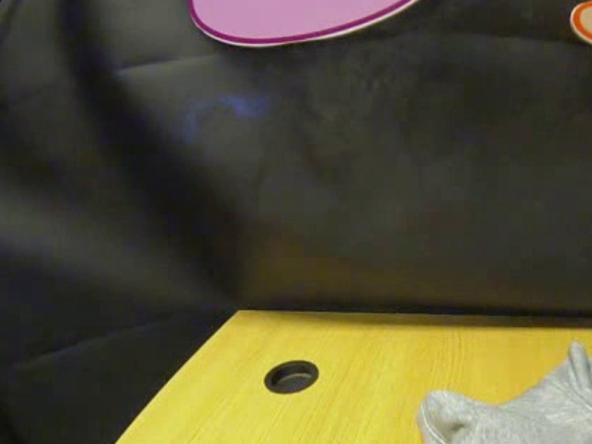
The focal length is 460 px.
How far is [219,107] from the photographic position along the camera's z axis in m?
0.450

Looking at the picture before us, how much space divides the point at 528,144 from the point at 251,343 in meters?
0.352

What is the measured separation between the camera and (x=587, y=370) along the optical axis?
291 millimetres

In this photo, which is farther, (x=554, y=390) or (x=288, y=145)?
(x=288, y=145)

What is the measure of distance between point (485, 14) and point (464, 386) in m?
0.365

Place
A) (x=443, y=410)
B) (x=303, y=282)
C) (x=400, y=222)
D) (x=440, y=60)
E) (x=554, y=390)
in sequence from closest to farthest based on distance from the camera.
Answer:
(x=443, y=410) → (x=554, y=390) → (x=440, y=60) → (x=400, y=222) → (x=303, y=282)

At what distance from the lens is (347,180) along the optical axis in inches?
16.83

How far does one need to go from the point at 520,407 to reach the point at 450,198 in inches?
8.58

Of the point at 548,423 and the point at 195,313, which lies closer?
the point at 548,423

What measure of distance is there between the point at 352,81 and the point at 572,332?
0.351 m

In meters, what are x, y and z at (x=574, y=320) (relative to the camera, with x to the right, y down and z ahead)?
(0.283, 0.112, 0.392)

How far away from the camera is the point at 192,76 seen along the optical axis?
1.478ft

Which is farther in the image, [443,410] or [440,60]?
[440,60]

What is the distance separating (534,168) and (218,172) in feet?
1.010

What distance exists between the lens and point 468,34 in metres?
0.349

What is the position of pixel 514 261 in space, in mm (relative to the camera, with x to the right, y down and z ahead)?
(205, 39, 392)

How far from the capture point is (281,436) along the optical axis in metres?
0.321

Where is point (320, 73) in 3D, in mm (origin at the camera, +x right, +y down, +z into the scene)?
(8, -152, 406)

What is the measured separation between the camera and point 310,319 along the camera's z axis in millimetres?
501

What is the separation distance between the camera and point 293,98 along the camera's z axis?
0.422m

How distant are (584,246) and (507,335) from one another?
127 millimetres

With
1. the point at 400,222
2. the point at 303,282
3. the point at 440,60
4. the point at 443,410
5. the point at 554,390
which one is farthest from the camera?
the point at 303,282

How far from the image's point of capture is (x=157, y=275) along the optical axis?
53.2 cm
